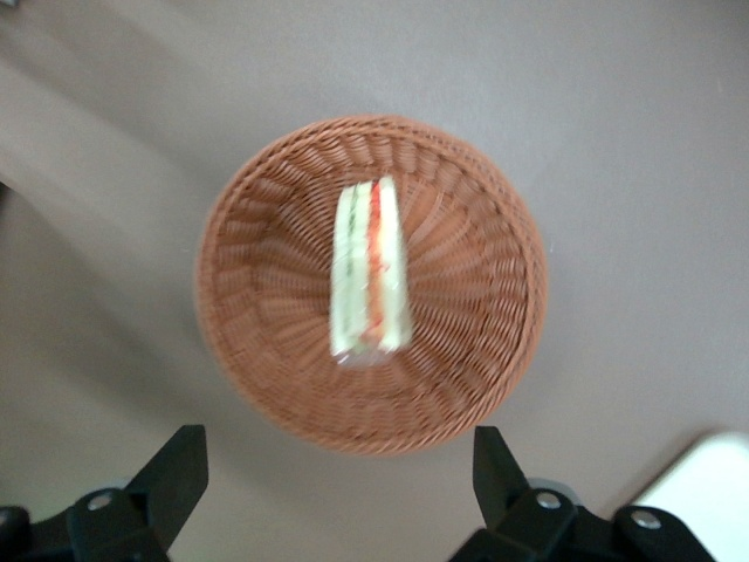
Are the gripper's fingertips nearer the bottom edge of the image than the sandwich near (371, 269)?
Yes
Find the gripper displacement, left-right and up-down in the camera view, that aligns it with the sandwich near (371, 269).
0.3 inches to the right and 1.4 inches up
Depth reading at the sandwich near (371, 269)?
Around 12.9 inches
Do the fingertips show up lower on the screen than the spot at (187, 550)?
No
